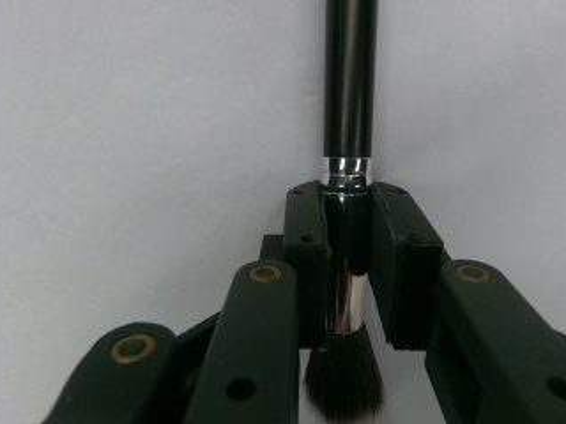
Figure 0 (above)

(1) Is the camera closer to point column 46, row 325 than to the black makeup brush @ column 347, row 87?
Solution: No
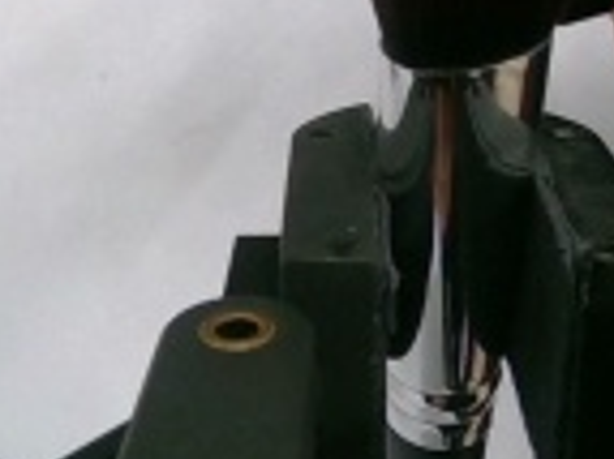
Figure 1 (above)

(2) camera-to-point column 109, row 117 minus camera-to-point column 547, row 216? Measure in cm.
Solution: 21.2
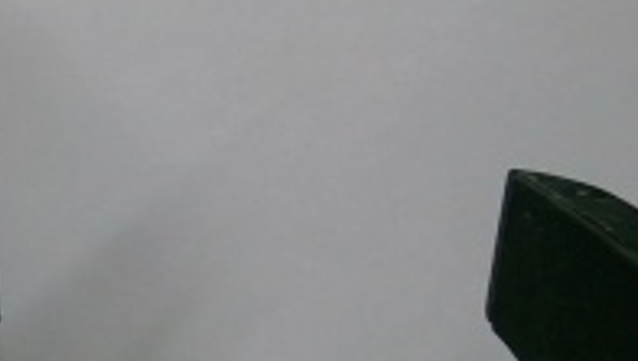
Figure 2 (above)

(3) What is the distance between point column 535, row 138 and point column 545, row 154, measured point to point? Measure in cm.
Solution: 0.7
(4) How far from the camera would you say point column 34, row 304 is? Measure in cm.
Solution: 16.1
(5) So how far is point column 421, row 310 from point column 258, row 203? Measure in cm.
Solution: 5.4
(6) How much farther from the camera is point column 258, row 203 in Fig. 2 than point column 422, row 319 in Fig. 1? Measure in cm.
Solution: 10.4
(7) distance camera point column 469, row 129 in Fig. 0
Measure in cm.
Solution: 10.2
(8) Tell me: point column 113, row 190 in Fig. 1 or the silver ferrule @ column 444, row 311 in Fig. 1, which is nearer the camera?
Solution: silver ferrule @ column 444, row 311 in Fig. 1
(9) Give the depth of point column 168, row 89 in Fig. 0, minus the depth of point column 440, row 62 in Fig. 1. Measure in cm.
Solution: 2.0
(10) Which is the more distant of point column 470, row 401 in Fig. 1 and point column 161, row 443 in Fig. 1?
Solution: point column 470, row 401 in Fig. 1
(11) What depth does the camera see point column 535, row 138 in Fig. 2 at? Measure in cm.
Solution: 25.8
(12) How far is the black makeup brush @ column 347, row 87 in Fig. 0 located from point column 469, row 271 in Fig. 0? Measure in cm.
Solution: 4.5
